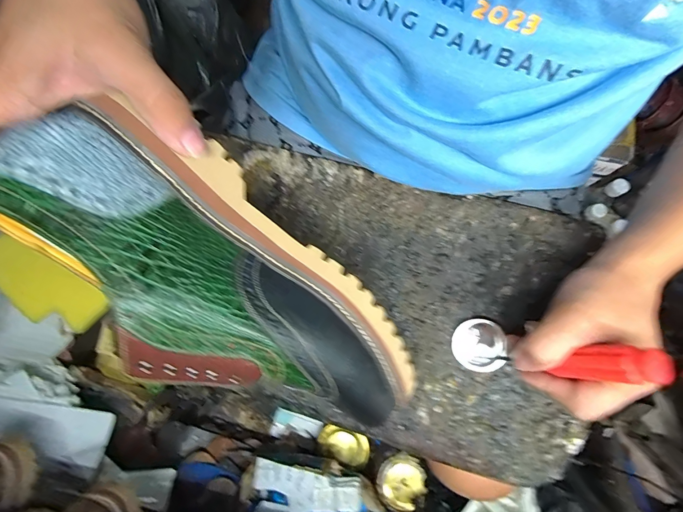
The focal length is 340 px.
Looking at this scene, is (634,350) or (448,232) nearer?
(634,350)

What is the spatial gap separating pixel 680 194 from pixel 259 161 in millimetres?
347

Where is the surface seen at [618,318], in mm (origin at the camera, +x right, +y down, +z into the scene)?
(178, 40, 222)

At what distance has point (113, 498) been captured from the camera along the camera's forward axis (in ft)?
1.503

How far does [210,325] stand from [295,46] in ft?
0.731

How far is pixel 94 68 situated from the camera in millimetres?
167

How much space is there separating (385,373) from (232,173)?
6.90 inches

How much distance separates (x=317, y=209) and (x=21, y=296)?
0.592 metres

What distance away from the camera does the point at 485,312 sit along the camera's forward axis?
1.070ft

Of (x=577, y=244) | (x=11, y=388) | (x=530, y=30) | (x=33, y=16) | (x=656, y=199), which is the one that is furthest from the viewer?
(x=11, y=388)

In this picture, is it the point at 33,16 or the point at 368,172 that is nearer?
the point at 33,16

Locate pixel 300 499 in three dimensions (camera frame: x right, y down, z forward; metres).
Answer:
(-0.073, 0.429, 0.608)

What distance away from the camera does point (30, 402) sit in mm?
583

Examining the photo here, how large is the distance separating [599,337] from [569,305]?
2.5cm

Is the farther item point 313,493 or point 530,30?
point 313,493

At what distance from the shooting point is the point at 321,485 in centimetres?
61.5

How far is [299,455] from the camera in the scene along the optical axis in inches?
25.70

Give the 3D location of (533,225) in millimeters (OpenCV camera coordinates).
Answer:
(180, -29, 323)

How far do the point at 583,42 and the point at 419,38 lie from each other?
3.58 inches

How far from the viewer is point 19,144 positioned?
0.165 metres

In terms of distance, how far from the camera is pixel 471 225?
0.328m

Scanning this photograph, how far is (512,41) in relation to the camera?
0.202 meters

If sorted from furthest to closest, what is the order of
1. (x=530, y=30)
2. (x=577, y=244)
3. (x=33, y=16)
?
(x=577, y=244) → (x=530, y=30) → (x=33, y=16)
